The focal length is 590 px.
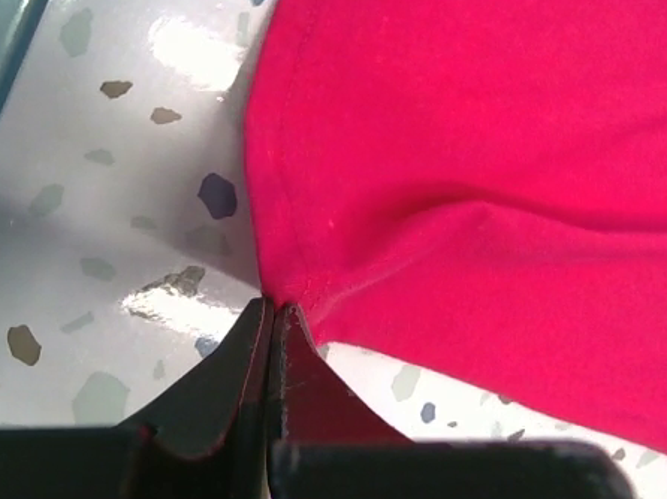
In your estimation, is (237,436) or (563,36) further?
(563,36)

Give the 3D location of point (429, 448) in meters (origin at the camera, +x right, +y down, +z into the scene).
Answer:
(0.006, 0.011, 0.034)

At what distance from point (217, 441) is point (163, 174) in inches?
5.06

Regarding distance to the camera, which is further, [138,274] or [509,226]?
[509,226]

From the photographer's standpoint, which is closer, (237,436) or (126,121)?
(237,436)

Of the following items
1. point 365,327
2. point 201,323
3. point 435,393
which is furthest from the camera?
point 435,393

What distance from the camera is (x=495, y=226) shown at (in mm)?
233

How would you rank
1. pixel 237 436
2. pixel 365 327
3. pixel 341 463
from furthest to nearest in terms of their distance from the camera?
1. pixel 365 327
2. pixel 237 436
3. pixel 341 463

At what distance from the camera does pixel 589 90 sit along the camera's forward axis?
24.0cm

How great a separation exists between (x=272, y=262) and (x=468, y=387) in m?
0.112

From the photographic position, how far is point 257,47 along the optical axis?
7.13 inches

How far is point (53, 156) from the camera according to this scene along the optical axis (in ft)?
0.541

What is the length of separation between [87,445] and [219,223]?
6.36 inches

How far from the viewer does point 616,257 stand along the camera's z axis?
27.3cm

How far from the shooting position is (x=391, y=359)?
23.8cm

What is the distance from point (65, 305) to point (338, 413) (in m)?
0.129

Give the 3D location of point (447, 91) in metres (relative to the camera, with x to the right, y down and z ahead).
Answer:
(0.042, -0.058, 0.212)

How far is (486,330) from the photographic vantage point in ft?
0.825

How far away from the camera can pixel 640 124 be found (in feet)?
0.843

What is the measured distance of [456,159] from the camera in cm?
22.1

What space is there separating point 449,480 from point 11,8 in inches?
6.66

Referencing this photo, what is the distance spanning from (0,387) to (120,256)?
2.12 inches

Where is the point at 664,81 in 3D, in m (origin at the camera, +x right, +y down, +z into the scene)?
(0.145, -0.074, 0.256)
